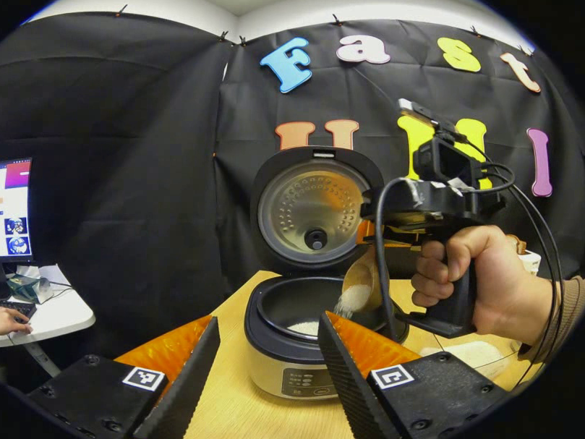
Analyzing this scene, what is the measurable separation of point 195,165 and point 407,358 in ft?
2.96

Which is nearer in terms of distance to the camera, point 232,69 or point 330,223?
point 330,223

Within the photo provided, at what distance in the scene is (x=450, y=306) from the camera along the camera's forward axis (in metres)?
0.15

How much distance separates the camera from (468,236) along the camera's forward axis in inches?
5.61

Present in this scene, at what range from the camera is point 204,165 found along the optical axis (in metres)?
0.83

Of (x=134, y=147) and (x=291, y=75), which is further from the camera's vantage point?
(x=291, y=75)

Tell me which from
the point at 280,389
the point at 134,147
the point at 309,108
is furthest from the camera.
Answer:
the point at 309,108

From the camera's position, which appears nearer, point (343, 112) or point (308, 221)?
point (308, 221)

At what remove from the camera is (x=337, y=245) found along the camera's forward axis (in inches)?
14.89

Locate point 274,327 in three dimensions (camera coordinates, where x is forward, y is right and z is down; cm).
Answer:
(22.6, -1.8, 13.6)

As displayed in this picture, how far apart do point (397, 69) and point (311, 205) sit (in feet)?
2.51

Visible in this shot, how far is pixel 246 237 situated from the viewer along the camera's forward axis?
86.1 centimetres

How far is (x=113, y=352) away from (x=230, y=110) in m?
1.27

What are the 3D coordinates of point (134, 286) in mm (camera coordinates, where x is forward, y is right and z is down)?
(665, -574, 281)

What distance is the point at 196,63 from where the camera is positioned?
0.72 m

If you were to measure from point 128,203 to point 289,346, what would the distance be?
0.74 meters

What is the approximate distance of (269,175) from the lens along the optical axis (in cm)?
31.4

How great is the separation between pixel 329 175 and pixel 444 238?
7.78 inches

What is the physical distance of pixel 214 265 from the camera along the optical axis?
0.89 m

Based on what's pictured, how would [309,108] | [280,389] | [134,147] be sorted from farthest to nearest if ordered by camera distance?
[309,108] → [134,147] → [280,389]

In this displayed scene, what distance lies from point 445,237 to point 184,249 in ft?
2.76

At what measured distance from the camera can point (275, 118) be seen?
0.80 metres

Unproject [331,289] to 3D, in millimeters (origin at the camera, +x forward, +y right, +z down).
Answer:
(370, 68, 135)
